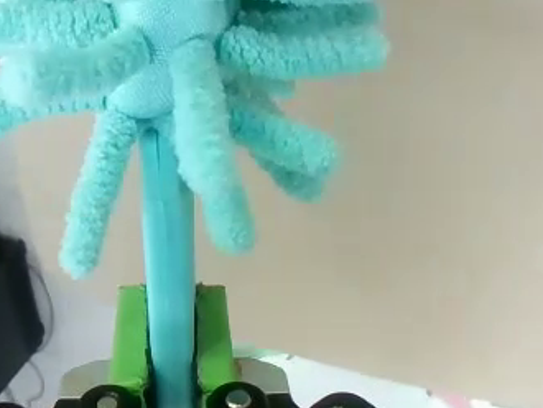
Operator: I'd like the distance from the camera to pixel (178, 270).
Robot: 0.117 m
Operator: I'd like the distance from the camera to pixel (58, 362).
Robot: 2.055 m
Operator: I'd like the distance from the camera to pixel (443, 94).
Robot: 0.225 m
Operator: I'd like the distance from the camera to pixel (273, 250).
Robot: 0.294 m
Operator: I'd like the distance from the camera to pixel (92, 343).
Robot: 1.917 m
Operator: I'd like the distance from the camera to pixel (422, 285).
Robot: 0.278 m
